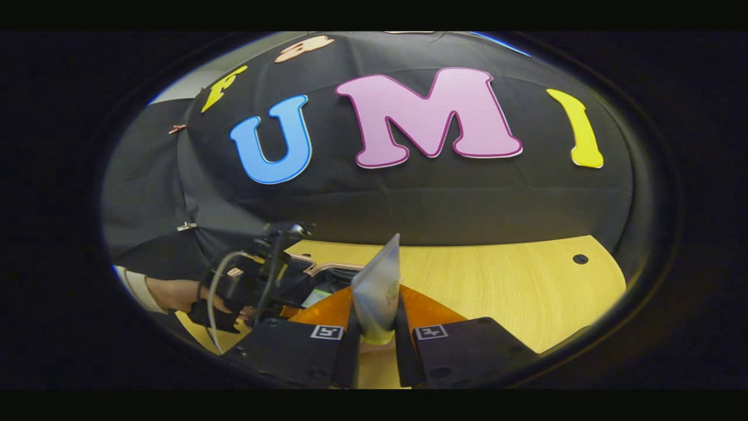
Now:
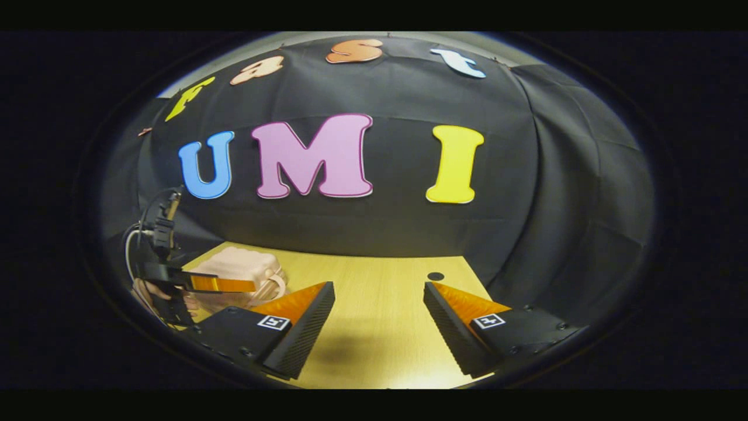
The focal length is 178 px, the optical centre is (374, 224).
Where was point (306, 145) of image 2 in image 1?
[424, 95]
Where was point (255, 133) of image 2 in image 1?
[341, 89]
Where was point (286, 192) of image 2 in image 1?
[404, 156]
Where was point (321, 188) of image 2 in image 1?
[458, 146]
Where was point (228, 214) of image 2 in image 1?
[307, 200]
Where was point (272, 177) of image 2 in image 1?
[380, 137]
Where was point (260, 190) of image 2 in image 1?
[362, 158]
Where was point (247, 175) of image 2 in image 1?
[336, 141]
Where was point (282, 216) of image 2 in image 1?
[394, 193]
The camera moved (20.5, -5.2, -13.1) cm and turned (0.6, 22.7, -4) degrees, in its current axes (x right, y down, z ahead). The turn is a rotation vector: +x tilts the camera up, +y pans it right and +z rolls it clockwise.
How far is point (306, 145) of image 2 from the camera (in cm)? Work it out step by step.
In image 1: (424, 95)
Lens distortion: too large to triangulate
Depth ≈ 40.7 cm
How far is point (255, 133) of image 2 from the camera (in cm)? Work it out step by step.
In image 1: (341, 89)
Lens distortion: too large to triangulate
Depth ≈ 37.0 cm
